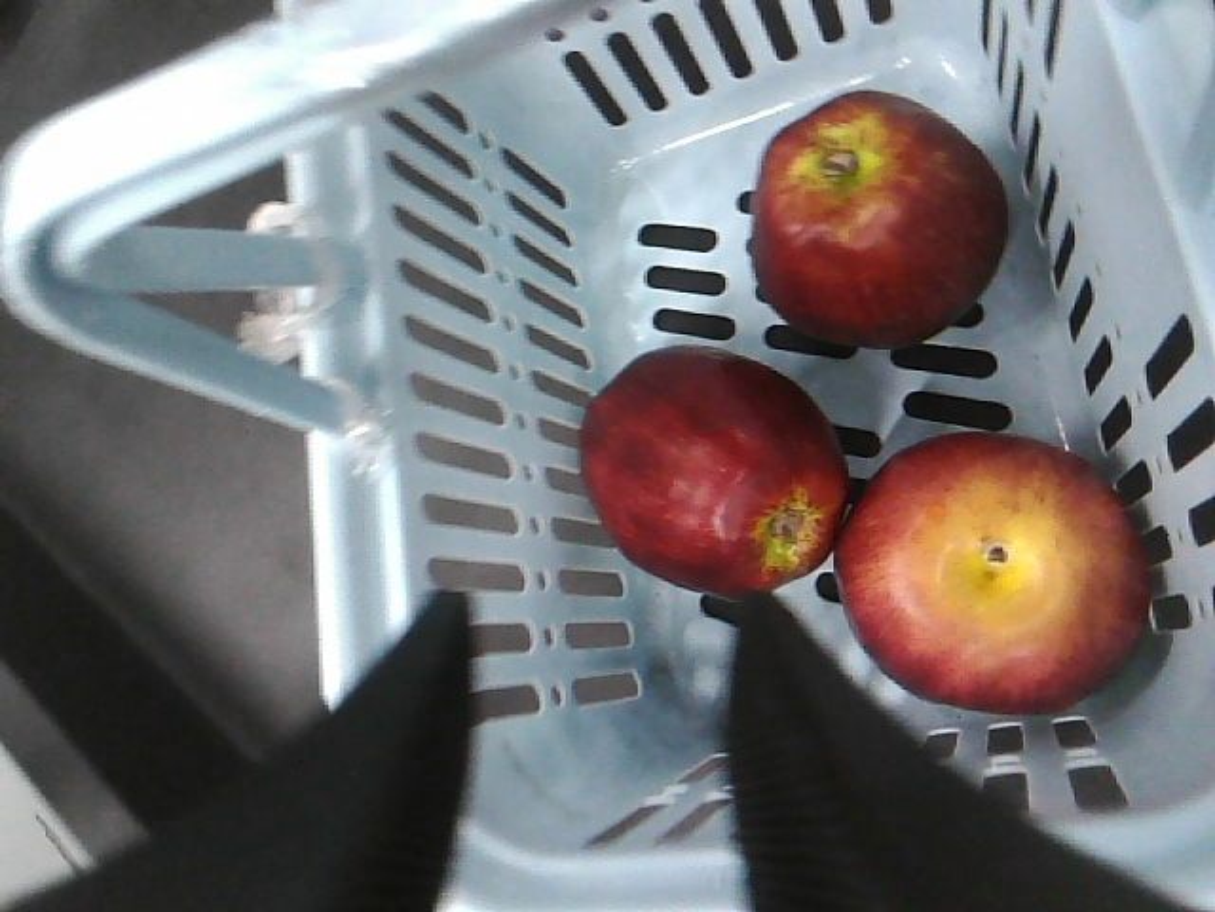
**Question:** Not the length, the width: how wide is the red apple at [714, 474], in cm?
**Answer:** 8.3

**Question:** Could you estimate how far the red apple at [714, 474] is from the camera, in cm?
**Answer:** 26.3

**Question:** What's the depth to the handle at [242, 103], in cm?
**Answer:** 12.0

